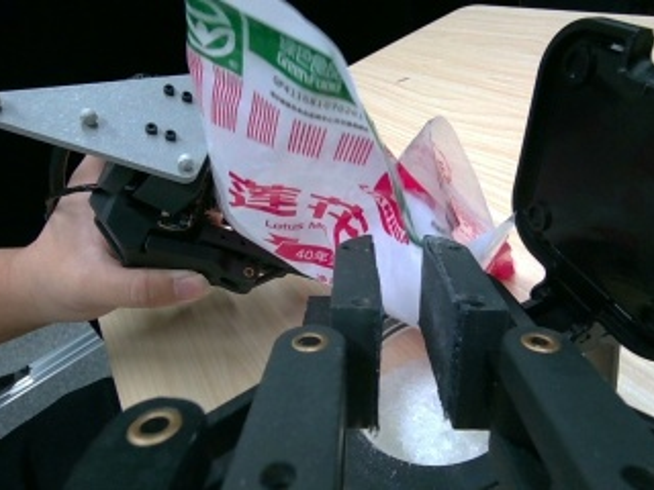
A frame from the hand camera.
(1) Find the real distance, not the image one, between pixel [499, 203] and pixel [197, 190]. A rough figure will do.
Solution: approximately 8in
(2) Does the bag near [285, 154] lie farther from the camera than pixel [448, 96]?
Solution: no
(3) Looking at this photo, what's the depth of pixel [328, 233]? A rough figure will do.
Solution: approximately 6in
(4) Estimate the distance that separates pixel [491, 178] and the bag near [285, 154]. A rough figure will do.
Solution: approximately 9in
(5) Quick one: pixel [58, 199] or pixel [491, 178], which is farther out from the camera?
Solution: pixel [491, 178]
